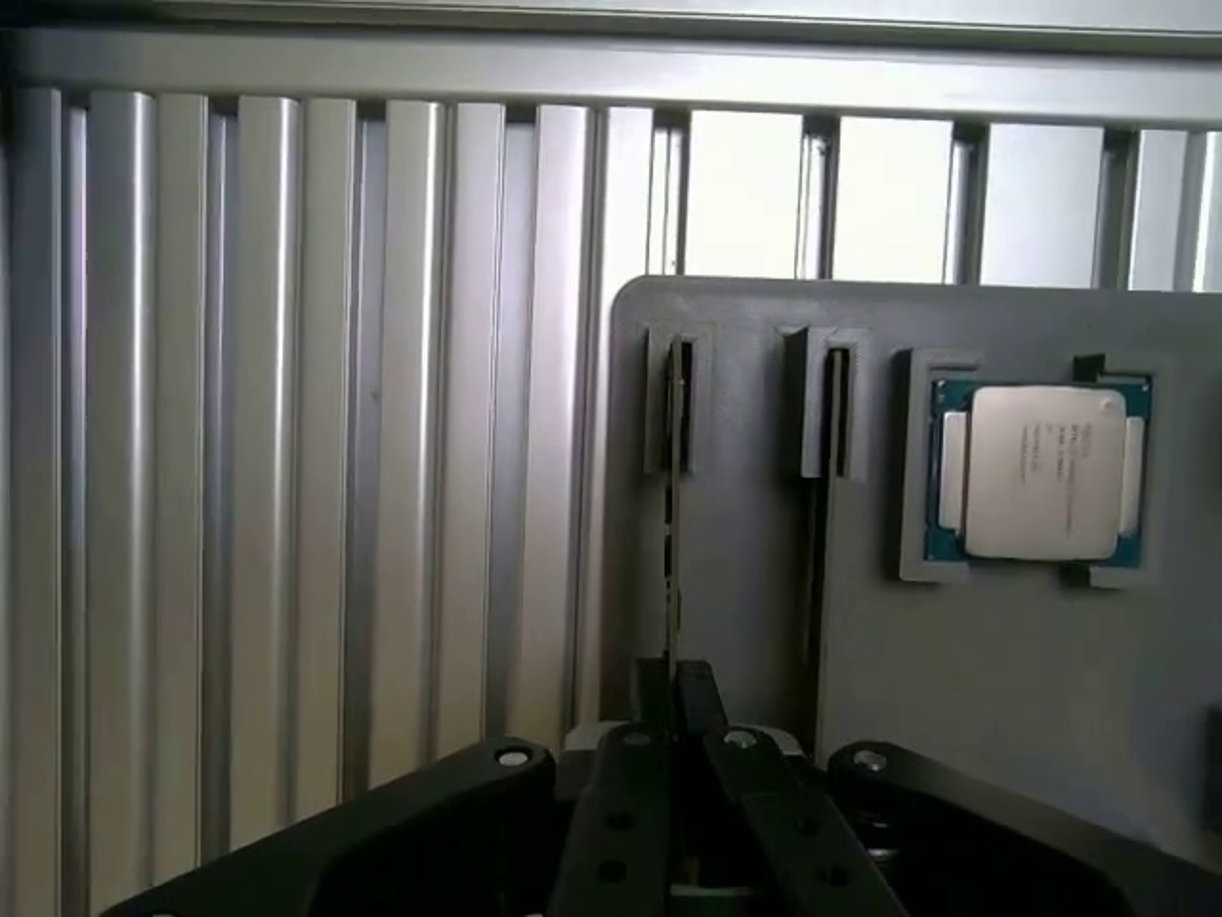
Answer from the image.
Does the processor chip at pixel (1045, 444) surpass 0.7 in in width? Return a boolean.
true
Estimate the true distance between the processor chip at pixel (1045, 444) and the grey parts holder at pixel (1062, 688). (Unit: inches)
approx. 2.6 in
